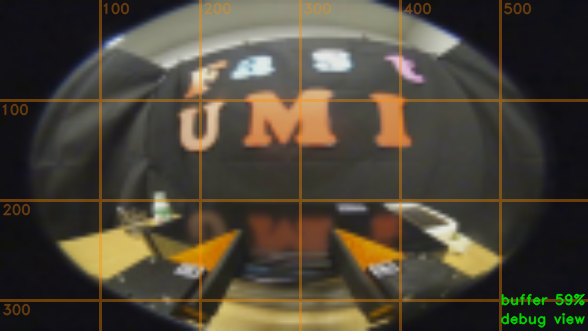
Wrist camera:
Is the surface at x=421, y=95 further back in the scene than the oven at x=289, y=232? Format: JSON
{"result": true}

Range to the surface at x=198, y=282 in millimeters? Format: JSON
{"result_mm": 56}

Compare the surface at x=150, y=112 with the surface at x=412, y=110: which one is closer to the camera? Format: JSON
{"result": "surface at x=412, y=110"}

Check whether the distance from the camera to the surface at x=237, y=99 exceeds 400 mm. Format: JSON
{"result": true}

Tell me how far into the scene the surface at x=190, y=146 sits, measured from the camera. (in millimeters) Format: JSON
{"result_mm": 822}

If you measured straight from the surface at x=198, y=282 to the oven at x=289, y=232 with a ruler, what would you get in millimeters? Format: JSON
{"result_mm": 152}

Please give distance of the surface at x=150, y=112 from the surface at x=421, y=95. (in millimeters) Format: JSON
{"result_mm": 1602}

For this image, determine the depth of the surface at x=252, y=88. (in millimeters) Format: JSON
{"result_mm": 745}

